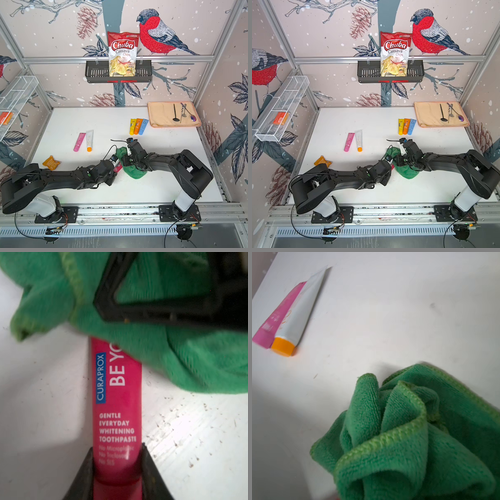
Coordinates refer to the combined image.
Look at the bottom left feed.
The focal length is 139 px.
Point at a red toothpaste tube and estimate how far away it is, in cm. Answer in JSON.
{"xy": [117, 402], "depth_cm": 8.3}
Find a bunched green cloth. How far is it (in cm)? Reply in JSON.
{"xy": [197, 363], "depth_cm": 8.0}
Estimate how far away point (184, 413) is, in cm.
10.4
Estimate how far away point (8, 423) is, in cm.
9.4
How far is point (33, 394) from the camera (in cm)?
9.8
